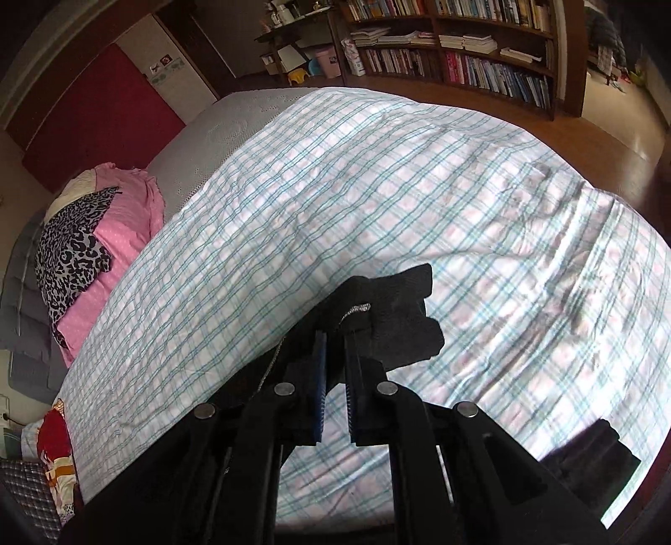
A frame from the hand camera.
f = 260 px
1. Would you say the point at 228,130 is behind the ribbed black cuff at 403,319, depth-wise, from the camera's view? (yes/no)
Yes.
2. How far is the point at 420,325 from where the picture was taken?
141 mm.
3. How much distance separates the camera from the point at 197,369?
310 mm.
4. Let me know the depth of the point at 318,300.
283 mm.
5. How much distance separates the camera from the point at 218,190?
463 mm.
6. Could you estimate how far the point at 368,236 is from the camera?
294 mm.
7. Camera distance of the point at 209,372?
300 mm.
8. Judging from the image, how far is the point at 209,372 from the ribbed black cuff at 403,319?
279 mm.
